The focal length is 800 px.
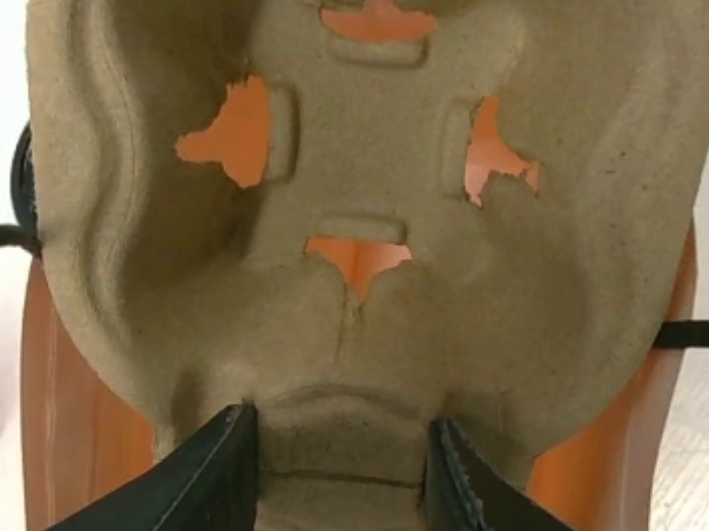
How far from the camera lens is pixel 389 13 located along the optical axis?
0.148 metres

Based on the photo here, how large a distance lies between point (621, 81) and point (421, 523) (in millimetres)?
86

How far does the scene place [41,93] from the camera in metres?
0.119

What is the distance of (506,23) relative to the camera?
0.140 metres

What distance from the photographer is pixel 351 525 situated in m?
0.148

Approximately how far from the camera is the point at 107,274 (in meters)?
0.131

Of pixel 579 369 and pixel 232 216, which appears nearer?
pixel 579 369

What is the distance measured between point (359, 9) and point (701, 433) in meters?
0.313

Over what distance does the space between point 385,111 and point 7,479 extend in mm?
389

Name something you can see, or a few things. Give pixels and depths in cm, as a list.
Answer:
- brown moulded-pulp cup carrier [381,139]: 15.9 cm

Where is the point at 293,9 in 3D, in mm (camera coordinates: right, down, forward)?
(-11, -45, 145)

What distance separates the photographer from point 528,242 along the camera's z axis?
0.147 meters

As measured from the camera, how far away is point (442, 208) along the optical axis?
162 millimetres

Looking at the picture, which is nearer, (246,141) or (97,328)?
(97,328)

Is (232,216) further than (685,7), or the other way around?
(232,216)

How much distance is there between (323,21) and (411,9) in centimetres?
1.9

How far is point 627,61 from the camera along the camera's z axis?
0.120m

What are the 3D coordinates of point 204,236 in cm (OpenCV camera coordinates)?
(-2.9, -0.5, 15.4)
